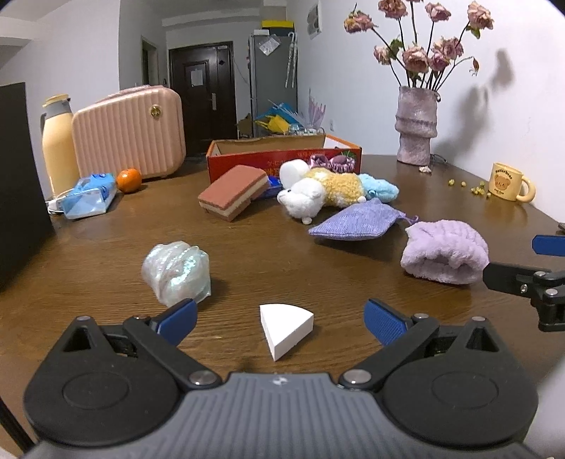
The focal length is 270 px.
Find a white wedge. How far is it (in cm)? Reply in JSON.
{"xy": [286, 328], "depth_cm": 18.5}
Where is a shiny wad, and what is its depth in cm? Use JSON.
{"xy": [177, 275], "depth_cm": 21.6}
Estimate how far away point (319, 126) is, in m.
2.27
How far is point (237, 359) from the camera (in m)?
0.18
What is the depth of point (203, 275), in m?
0.23
